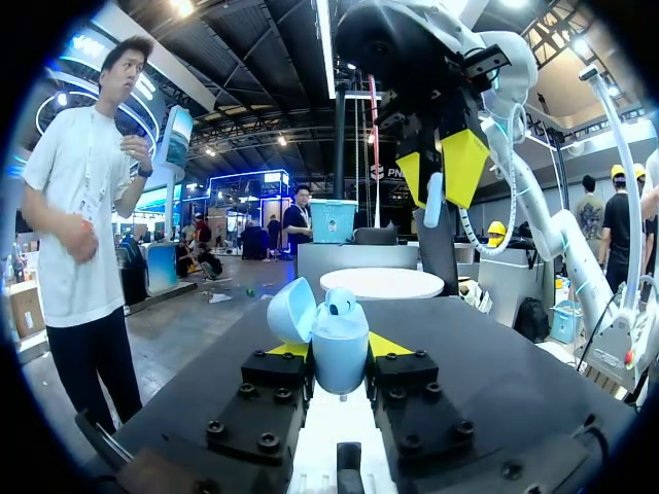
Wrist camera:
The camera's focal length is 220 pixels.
(1) What's nearer the camera in this picture, the spot at pixel [303, 168] or the spot at pixel [177, 359]?
Solution: the spot at pixel [177, 359]
(2) The spot at pixel [410, 349] vs the spot at pixel [265, 117], which is nearer the lens?
Solution: the spot at pixel [410, 349]
(3) From where the camera sits, does the spot at pixel [381, 252] lie nearer than the spot at pixel [324, 138]?
Solution: yes
(4) Find the distance between the spot at pixel [381, 252] and the spot at pixel [171, 144].
Solution: approximately 3.16 m
(5) I'd like to know the distance between the spot at pixel [324, 138] and the spot at pixel [265, 117].
Solution: approximately 1.80 m
(6) What distance separates the spot at pixel [171, 144] from the camera?
Solution: approximately 2.11 m
(7) How much is the distance from the spot at pixel [303, 168] to the spot at pixel [177, 359]?
Solution: approximately 6.08 m
